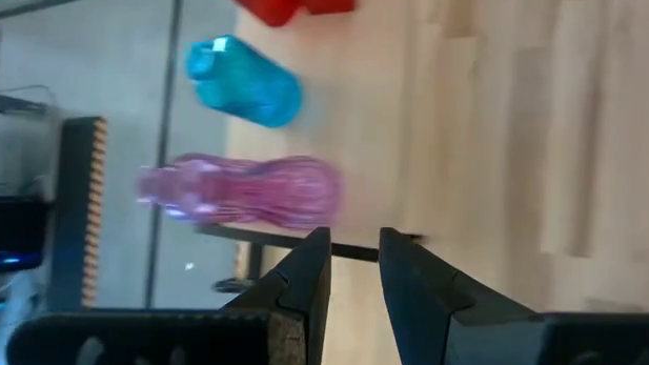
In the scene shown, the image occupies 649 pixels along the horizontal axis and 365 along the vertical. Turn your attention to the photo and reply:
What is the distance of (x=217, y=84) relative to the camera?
0.268 meters

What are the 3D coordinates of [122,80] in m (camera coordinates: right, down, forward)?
(-1.218, -0.615, 2.053)

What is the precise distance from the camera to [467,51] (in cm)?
41.4

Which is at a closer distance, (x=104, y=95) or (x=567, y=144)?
(x=567, y=144)

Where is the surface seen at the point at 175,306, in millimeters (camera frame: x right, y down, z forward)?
(-779, 648, 1773)

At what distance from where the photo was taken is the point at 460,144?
411 mm

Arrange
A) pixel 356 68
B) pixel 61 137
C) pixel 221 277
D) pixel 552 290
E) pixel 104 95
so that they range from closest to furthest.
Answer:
pixel 356 68
pixel 552 290
pixel 221 277
pixel 104 95
pixel 61 137

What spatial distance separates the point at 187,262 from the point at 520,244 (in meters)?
1.684

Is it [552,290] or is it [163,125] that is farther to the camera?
[163,125]

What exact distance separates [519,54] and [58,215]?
277.5 cm

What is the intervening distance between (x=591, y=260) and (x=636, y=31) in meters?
0.239

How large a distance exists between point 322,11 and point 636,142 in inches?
13.42

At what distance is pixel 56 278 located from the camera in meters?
2.249

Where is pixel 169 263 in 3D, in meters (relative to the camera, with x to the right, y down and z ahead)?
(-0.818, 0.429, 1.802)

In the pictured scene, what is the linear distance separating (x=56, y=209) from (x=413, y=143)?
2.669 meters

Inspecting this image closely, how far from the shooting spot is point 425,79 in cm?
43.5

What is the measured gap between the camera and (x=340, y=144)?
1.054ft

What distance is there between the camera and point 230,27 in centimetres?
169.6

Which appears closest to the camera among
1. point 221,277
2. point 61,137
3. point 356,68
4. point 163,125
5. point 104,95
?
point 356,68

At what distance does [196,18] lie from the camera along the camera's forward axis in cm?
180.8

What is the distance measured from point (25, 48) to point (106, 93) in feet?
3.655

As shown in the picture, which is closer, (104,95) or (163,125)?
(163,125)

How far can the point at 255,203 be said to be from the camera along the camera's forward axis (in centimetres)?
26.5
